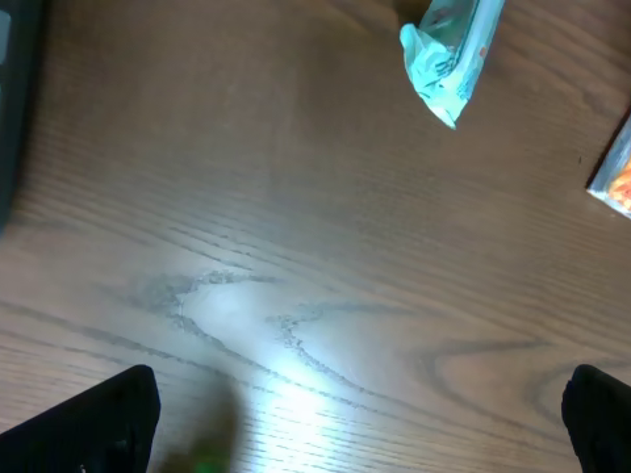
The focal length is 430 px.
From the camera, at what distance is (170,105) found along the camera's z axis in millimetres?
292

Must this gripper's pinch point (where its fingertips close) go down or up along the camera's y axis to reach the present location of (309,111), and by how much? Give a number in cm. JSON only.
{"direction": "up", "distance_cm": 12.0}

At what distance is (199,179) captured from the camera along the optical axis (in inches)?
11.85

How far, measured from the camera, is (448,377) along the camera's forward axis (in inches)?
13.03

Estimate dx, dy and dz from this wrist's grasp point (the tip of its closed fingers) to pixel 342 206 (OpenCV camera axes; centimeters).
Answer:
(1.1, -5.5, 21.1)

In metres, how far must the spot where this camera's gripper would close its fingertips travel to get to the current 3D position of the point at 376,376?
0.249

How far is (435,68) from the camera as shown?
265 mm

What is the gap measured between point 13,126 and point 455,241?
29.9cm

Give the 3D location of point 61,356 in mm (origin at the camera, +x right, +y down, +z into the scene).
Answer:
(-180, 86, 321)

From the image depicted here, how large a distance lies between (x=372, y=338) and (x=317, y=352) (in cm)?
4.3

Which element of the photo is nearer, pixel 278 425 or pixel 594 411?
pixel 594 411

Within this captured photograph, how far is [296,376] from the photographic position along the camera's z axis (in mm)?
328

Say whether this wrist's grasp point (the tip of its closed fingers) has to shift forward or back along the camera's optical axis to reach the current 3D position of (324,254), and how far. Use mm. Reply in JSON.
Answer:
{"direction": "forward", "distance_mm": 217}

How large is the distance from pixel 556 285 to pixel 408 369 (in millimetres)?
135

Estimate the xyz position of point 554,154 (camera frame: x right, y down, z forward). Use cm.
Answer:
(17.8, -6.1, 30.1)

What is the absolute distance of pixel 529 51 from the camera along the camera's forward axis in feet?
0.946

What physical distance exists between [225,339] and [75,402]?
0.819 ft

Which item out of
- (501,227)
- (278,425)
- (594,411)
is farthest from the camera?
(278,425)

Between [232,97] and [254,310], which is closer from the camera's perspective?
[232,97]

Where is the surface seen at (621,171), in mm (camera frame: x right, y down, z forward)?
(218, -47, 282)

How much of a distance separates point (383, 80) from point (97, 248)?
0.746 feet

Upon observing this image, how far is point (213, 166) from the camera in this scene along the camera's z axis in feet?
0.983

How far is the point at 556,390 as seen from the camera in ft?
1.100

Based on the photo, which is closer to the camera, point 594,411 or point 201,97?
point 594,411

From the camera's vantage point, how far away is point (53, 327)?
0.317 metres

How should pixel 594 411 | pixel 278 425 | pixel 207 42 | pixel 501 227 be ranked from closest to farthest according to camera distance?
pixel 594 411, pixel 207 42, pixel 501 227, pixel 278 425

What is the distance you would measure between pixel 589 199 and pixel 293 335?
249 mm
